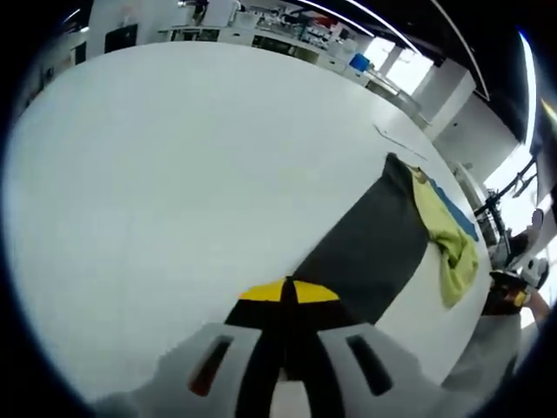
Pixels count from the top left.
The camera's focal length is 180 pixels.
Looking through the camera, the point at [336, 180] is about 0.233m away.
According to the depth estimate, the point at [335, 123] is 0.340m from the camera.
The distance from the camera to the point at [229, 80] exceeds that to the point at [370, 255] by 0.137m.
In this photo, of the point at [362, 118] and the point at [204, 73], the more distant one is the point at [362, 118].
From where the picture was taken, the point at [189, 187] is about 0.155m away.
